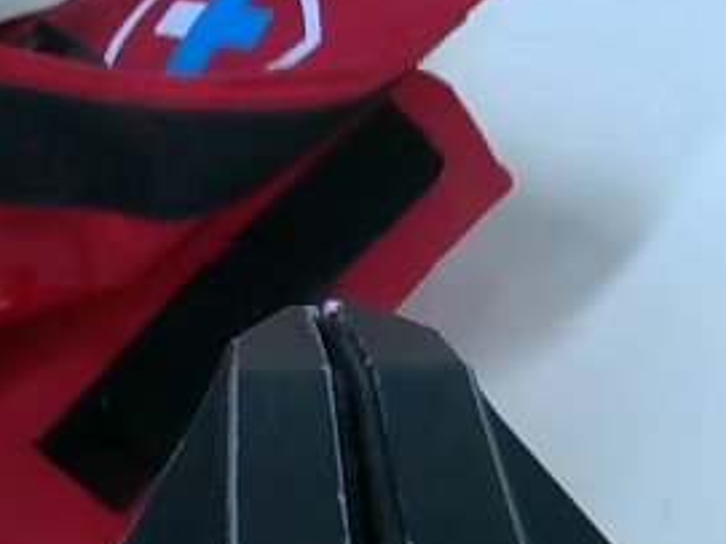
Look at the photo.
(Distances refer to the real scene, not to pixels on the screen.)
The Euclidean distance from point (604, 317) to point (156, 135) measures 14 centimeters.
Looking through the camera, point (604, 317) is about 29 centimeters away.
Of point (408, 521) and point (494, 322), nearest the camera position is point (408, 521).
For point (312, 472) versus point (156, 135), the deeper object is point (156, 135).
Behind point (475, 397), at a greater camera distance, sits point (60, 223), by 14 centimeters.
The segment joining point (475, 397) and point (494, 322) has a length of 21 centimeters.
